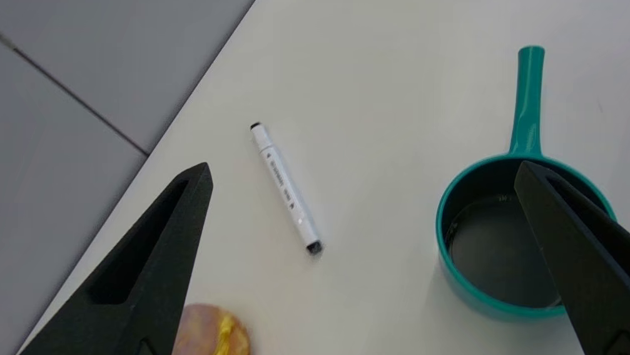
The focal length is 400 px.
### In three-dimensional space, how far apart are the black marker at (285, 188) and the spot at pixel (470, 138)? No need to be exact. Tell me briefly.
Approximately 0.17 m.

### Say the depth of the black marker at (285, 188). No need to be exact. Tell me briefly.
Looks like 0.38 m.

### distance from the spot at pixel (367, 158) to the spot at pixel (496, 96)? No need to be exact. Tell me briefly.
About 0.13 m, straight-line.

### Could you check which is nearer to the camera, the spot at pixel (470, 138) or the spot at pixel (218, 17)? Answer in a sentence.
The spot at pixel (470, 138) is closest.

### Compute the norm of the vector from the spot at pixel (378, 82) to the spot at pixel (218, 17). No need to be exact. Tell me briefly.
Straight line: 0.22 m.

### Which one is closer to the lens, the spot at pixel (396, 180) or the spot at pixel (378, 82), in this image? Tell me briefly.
Looks like the spot at pixel (396, 180).

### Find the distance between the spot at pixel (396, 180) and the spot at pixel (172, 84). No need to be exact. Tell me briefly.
~0.28 m

